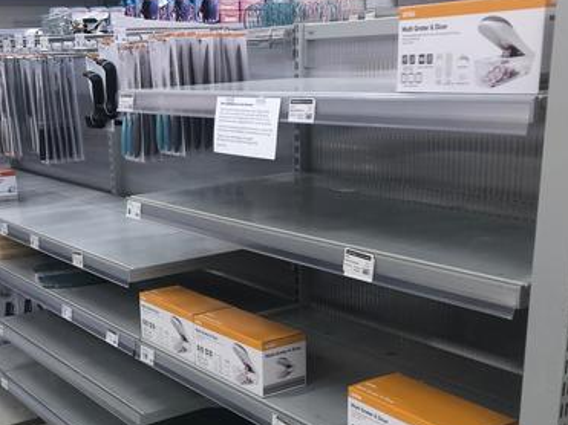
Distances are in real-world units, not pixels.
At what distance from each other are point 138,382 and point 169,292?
0.40m

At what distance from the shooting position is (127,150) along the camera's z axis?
2426 millimetres

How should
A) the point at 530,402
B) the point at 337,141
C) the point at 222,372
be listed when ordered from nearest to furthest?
the point at 530,402
the point at 222,372
the point at 337,141

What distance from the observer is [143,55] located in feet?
7.58

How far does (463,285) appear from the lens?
1218 mm

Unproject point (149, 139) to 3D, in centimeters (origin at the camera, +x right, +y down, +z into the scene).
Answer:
(-44, -24, 239)

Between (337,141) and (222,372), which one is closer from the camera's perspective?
(222,372)

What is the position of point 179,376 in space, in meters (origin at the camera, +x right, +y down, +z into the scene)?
(-0.27, 0.43, 1.92)

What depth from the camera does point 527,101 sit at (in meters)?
1.07

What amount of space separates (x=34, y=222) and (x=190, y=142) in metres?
0.74

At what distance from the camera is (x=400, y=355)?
1.90 m

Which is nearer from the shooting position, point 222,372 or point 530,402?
point 530,402

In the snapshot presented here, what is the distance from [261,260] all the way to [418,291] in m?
1.19

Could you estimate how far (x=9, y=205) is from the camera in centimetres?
302

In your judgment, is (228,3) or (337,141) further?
(228,3)

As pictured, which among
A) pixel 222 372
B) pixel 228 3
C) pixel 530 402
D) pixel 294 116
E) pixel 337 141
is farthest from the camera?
pixel 228 3

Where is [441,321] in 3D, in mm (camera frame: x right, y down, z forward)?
(396, 278, 1931)

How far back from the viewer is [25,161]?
13.1ft

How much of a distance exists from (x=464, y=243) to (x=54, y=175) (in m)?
2.71

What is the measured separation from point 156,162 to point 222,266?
773mm

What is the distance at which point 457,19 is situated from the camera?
1.19m

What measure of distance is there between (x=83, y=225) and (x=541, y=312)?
6.06 feet

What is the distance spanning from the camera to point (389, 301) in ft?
6.82
